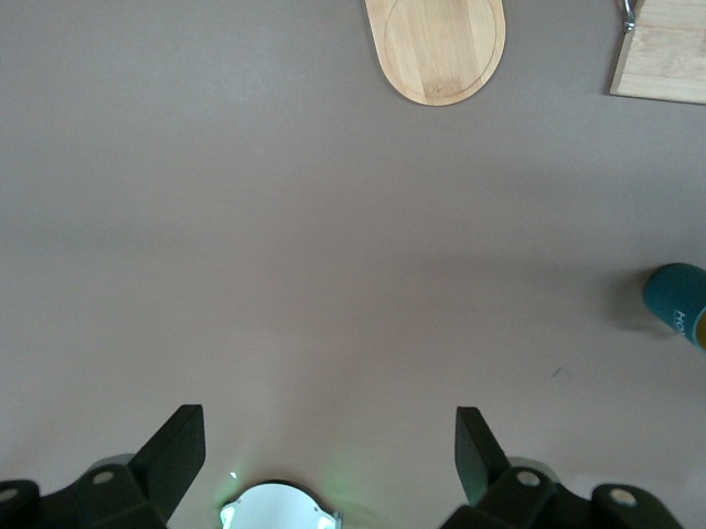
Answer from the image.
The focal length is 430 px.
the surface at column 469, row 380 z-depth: 0.61 m
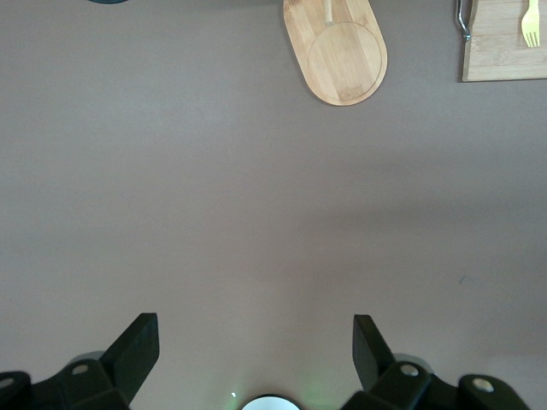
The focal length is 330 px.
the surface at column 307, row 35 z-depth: 0.53 m
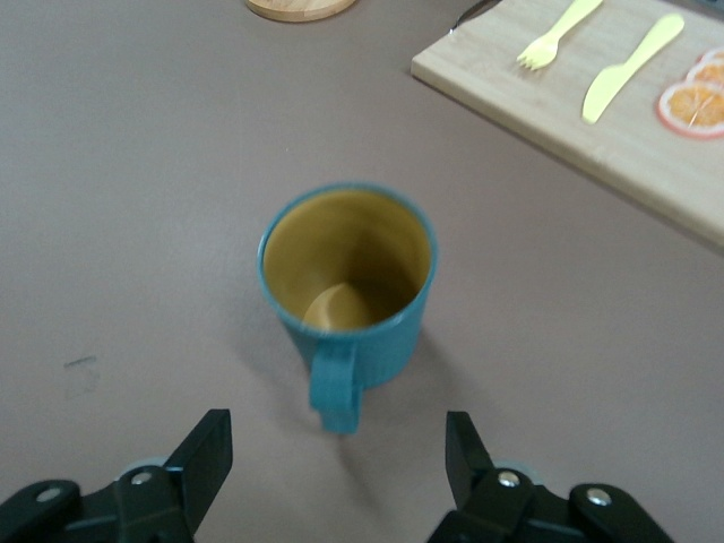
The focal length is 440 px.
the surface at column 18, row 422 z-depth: 0.26 m
